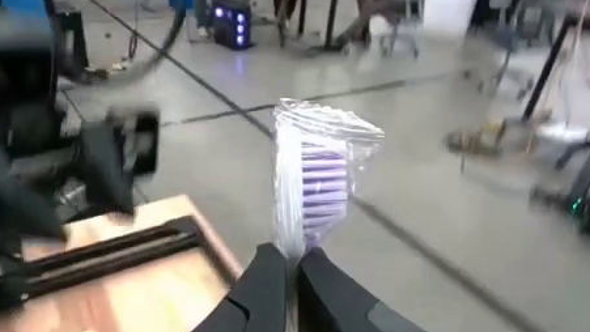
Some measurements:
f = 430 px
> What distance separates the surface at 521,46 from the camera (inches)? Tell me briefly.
The surface at 521,46 appears at a camera distance of 180.2 inches.
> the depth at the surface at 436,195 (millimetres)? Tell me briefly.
The camera is separated from the surface at 436,195 by 2795 millimetres.
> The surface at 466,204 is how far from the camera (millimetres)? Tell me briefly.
The depth of the surface at 466,204 is 2751 millimetres.
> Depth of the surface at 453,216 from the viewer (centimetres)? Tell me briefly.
The distance between the lens and the surface at 453,216 is 261.6 centimetres.
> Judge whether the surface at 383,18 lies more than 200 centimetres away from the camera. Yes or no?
yes
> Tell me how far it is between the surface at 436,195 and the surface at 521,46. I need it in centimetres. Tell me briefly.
The real-world distance between the surface at 436,195 and the surface at 521,46 is approximately 263.3 centimetres.
